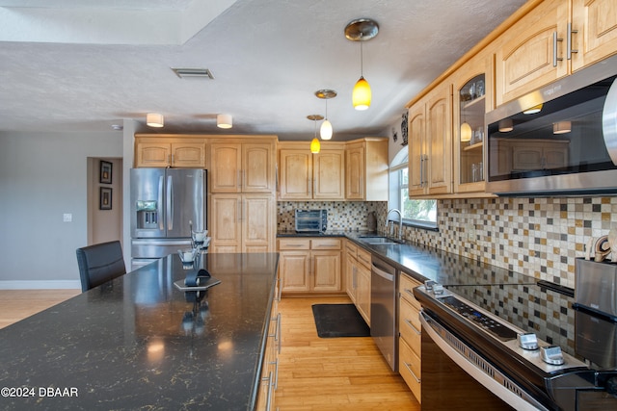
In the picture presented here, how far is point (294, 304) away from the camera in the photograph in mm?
3879

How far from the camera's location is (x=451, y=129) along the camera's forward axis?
1.94 meters

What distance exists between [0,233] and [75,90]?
3.33 metres

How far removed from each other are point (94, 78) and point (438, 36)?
2.68 metres

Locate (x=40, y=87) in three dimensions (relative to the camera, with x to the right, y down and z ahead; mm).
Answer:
(-2438, -1081, 2748)

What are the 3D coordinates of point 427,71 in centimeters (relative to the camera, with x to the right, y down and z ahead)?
(94, -106, 238)

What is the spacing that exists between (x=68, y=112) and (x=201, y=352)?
396cm

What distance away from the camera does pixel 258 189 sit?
403 centimetres

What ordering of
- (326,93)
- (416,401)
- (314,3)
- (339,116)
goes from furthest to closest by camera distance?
(339,116)
(326,93)
(416,401)
(314,3)

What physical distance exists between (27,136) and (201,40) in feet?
14.6

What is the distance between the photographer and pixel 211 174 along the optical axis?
13.1 feet

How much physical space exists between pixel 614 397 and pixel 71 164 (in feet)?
19.4

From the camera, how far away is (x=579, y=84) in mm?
1020

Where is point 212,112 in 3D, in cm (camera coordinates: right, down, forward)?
(-111, -108, 348)

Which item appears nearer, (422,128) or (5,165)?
(422,128)

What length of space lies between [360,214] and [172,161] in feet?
9.21

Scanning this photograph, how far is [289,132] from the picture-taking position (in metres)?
4.51

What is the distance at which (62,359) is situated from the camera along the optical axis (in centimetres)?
82

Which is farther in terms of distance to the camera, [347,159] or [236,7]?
[347,159]

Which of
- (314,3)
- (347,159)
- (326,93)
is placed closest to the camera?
(314,3)

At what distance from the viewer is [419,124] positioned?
2.40 metres

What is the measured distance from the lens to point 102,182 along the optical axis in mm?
5164
